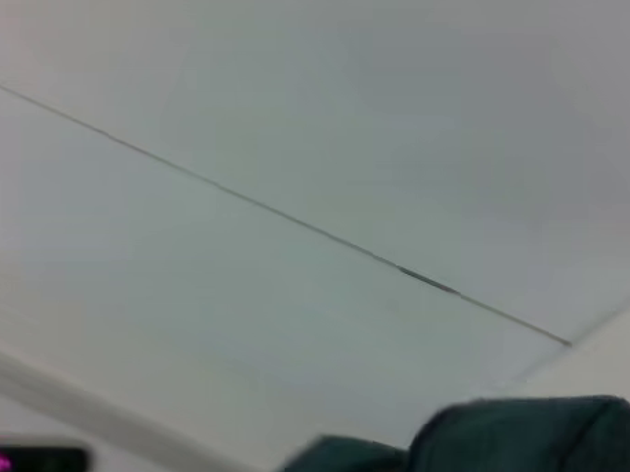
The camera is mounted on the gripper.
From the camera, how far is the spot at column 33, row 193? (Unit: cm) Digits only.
71.0
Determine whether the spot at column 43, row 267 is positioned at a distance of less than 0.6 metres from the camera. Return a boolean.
false
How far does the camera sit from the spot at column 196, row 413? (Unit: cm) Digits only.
105.7
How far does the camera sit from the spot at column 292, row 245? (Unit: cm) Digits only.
63.8
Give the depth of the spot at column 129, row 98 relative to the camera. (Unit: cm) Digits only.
55.2
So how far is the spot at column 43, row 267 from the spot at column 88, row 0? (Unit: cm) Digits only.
41.5
